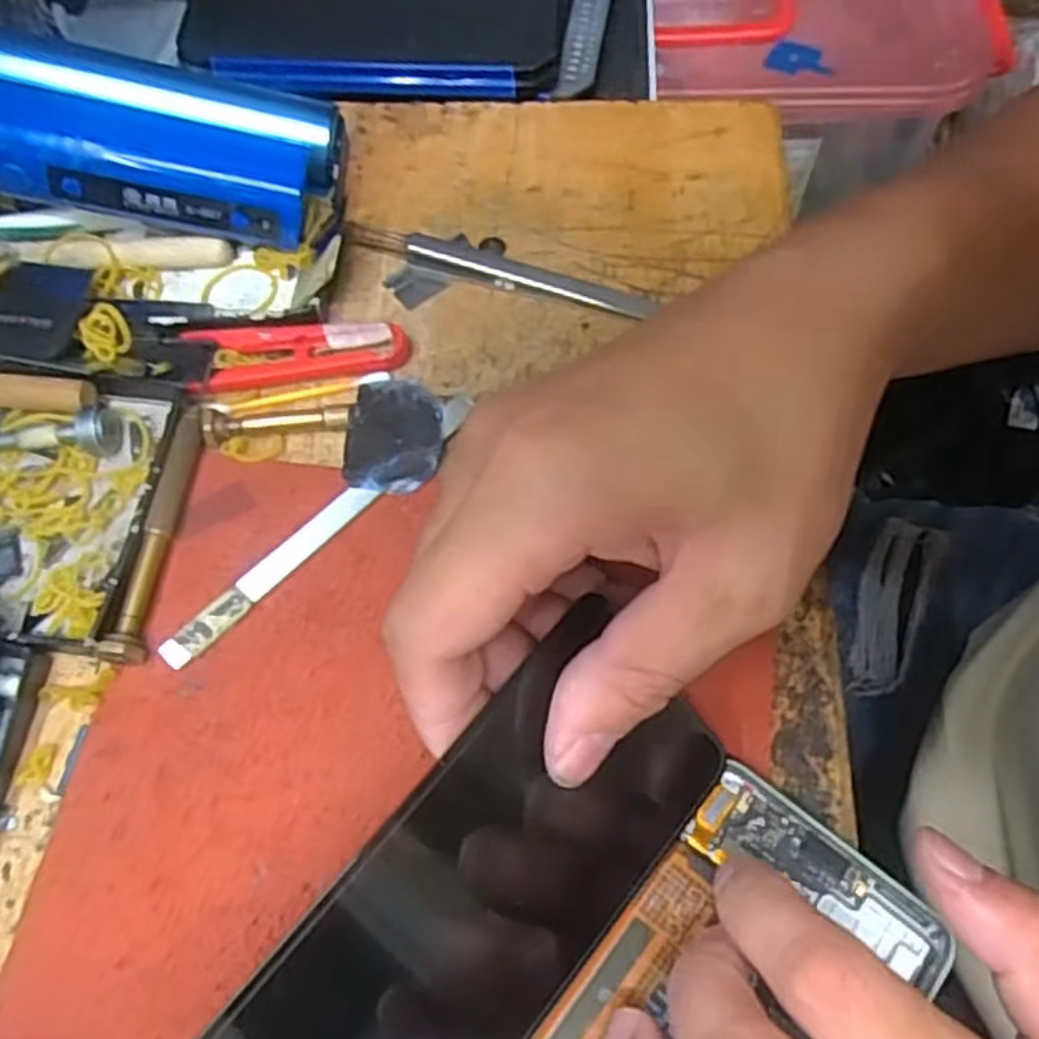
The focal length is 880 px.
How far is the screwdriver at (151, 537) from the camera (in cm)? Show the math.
Opposite edges: (201, 406), (112, 661)
True size across the view ≈ 8.7 cm
Apparent size = √((201 − 112)² + (661 − 406)²) = 270 px
Distance = focal length × true size / apparent size = 880 × 8.7 / 270 = 28.4 cm
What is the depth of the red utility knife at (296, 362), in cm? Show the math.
Opposite edges: (188, 341), (400, 327)
True size across the view ≈ 7.6 cm
Apparent size = √((400 − 188)² + (341 − 327)²) = 212 px
Distance = focal length × true size / apparent size = 880 × 7.6 / 212 = 31.5 cm
